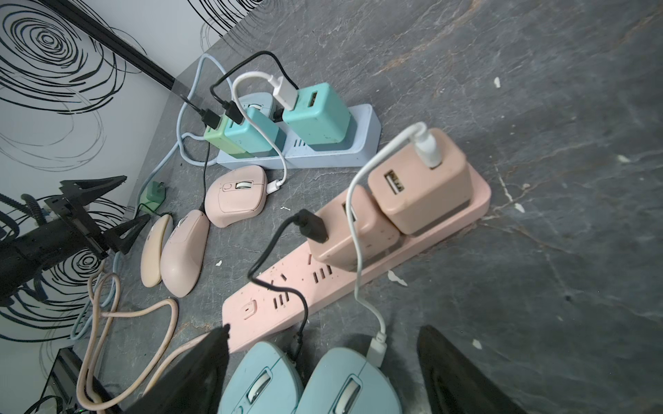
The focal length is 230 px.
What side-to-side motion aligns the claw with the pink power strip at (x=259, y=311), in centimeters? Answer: 5.5 centimeters left, more or less.
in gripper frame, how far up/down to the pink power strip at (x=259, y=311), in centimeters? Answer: It's 7.0 centimeters down.
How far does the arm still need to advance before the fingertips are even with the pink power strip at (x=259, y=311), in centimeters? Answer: Approximately 7.2 centimeters.
